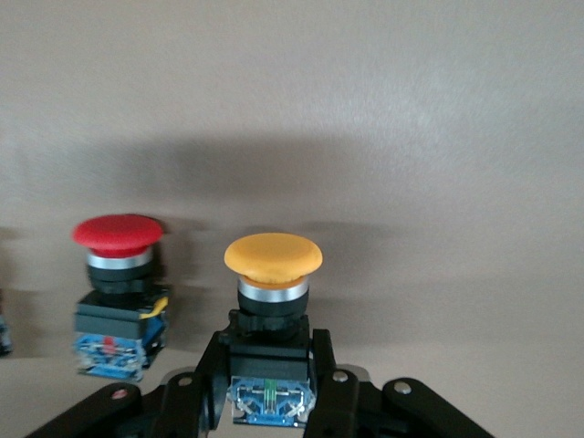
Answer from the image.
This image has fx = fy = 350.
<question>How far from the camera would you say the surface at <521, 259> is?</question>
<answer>184 millimetres.</answer>
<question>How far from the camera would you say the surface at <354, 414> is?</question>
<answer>92 millimetres.</answer>
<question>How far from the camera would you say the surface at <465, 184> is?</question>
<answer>177 millimetres.</answer>
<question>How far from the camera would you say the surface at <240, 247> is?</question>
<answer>146 millimetres.</answer>
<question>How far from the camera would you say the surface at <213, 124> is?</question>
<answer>177 millimetres.</answer>
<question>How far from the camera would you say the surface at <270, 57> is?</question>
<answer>169 millimetres.</answer>
